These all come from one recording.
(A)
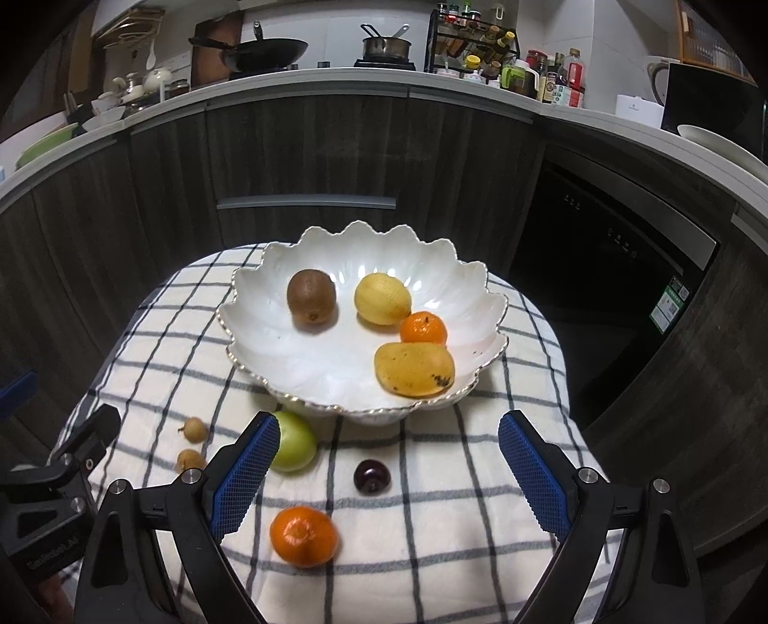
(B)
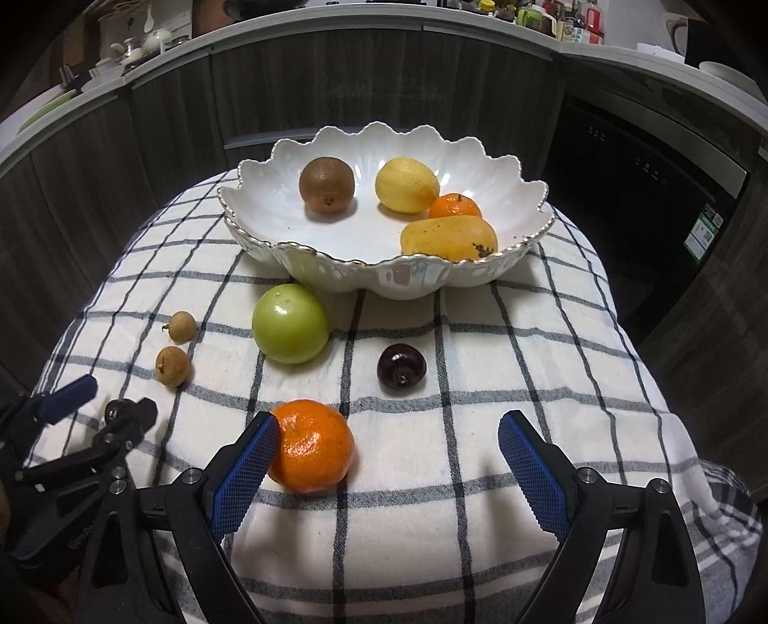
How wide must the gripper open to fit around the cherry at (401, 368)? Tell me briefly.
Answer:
The width of the cherry at (401, 368) is 1.1 in.
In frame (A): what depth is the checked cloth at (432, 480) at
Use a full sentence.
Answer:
From where the picture was taken, the checked cloth at (432, 480) is about 8.5 in away.
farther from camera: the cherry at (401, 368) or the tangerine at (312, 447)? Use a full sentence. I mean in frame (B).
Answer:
Between the cherry at (401, 368) and the tangerine at (312, 447), the greater distance from the camera belongs to the cherry.
